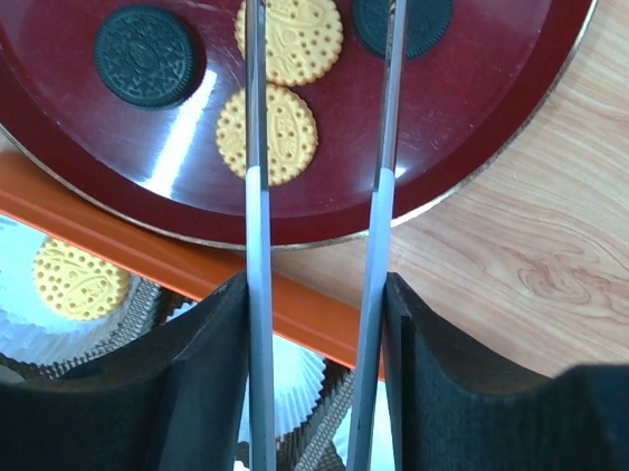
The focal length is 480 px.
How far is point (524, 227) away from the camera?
0.835 feet

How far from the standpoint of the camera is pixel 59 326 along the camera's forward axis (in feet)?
0.87

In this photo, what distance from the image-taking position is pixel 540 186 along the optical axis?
0.25 meters

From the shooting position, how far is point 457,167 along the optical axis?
229mm

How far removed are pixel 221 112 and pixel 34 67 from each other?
0.10 m

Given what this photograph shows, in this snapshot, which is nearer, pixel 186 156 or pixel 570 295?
pixel 186 156

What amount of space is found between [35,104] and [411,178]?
0.19 metres

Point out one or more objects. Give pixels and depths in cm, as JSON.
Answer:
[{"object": "golden cookie", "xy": [291, 30], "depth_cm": 21.6}]

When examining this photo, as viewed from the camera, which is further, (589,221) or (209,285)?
(589,221)

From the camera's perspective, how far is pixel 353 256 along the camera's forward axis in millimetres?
261

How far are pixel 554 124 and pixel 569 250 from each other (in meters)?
0.07

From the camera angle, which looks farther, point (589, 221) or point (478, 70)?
point (589, 221)

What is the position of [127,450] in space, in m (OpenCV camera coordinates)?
(-0.021, 0.025, 0.057)

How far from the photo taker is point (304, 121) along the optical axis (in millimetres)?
227

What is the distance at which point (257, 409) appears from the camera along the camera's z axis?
0.414ft

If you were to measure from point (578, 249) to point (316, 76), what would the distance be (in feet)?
0.56

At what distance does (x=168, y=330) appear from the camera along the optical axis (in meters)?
0.10

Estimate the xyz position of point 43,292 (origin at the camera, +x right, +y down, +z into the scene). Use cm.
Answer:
(-13.8, 2.9, 25.2)
